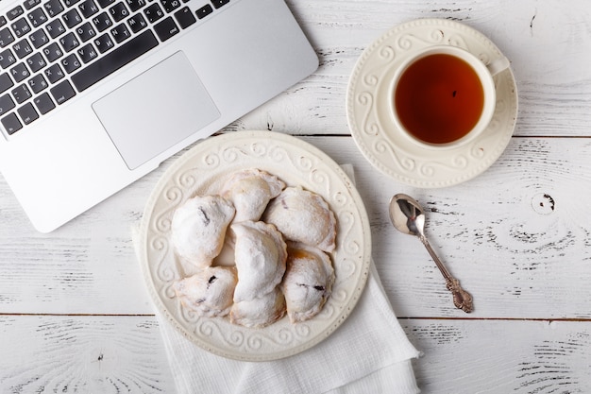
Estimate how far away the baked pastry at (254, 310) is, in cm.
80.4
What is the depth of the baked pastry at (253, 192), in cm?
80.9
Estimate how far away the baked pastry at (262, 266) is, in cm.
78.2
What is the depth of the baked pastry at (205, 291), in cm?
80.0
